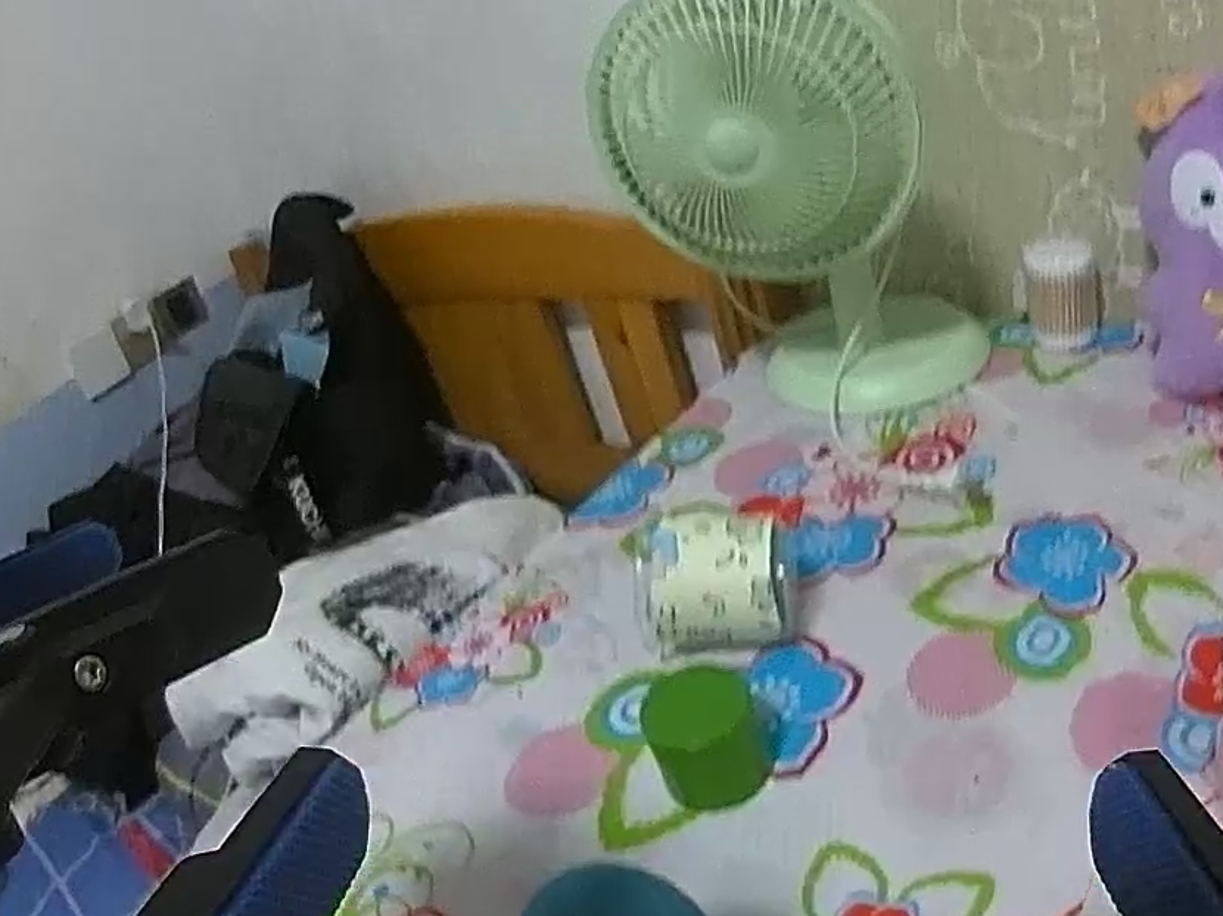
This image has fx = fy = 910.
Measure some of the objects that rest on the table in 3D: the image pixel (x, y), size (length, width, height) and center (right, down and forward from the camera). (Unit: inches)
1. green cylinder: [703, 726]; [1.9, 1.8, 1.8]; [1.6, 4.9, 15.1] in

